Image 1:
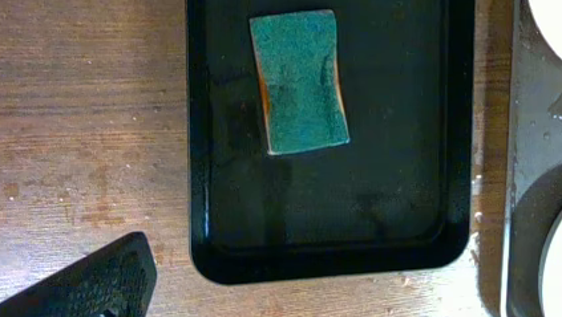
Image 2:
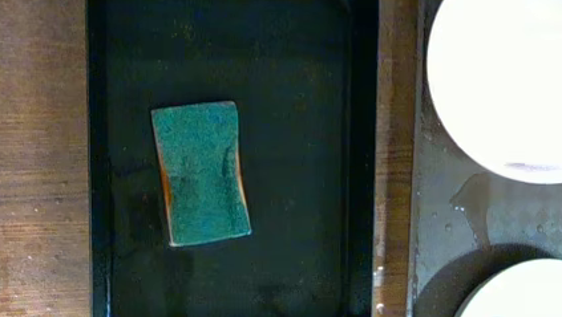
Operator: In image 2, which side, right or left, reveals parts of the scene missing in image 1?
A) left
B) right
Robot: B) right
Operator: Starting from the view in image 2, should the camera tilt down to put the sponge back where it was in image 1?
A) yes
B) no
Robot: A) yes
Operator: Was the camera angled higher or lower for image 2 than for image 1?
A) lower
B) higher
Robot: B) higher
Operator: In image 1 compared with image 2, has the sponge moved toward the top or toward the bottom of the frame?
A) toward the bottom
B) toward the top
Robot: B) toward the top
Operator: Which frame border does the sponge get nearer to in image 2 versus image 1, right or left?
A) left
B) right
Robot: A) left
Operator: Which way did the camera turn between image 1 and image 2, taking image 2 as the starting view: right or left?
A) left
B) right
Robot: A) left
